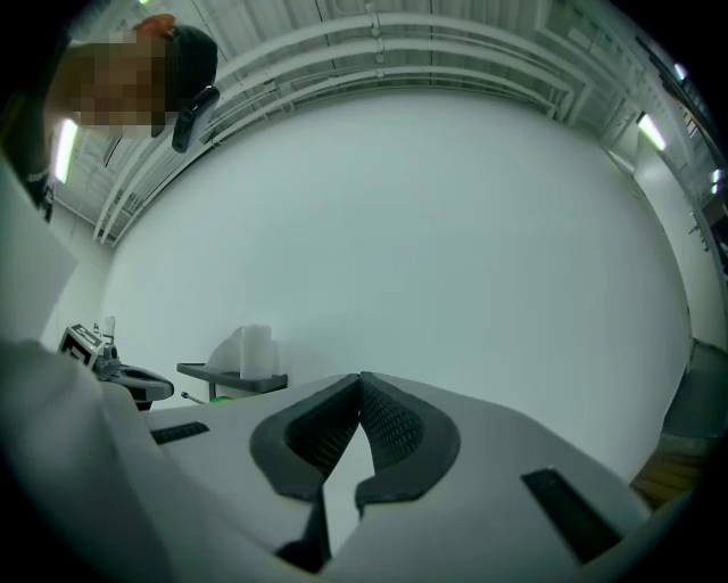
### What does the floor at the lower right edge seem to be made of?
wood or wood-look planks

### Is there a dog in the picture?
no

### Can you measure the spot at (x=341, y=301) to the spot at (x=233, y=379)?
25.7 centimeters.

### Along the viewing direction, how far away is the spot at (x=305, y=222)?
44.2 centimeters.

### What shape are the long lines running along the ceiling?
long, tube-like pipes

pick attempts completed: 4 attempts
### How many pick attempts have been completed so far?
4 attempts

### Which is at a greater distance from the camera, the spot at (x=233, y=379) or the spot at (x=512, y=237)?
The spot at (x=512, y=237).

